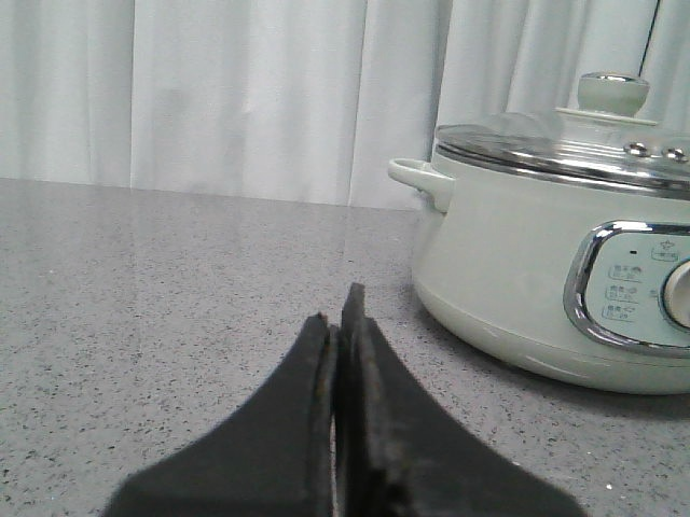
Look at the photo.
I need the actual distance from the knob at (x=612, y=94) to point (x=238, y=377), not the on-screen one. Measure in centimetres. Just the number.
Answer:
31.1
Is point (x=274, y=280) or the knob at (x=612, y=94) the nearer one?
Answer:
knob at (x=612, y=94)
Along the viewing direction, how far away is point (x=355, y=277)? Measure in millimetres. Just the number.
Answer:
497
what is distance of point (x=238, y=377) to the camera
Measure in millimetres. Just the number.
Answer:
315
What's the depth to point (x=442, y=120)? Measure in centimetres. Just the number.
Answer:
75.4
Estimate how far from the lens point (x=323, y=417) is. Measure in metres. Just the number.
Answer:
0.087
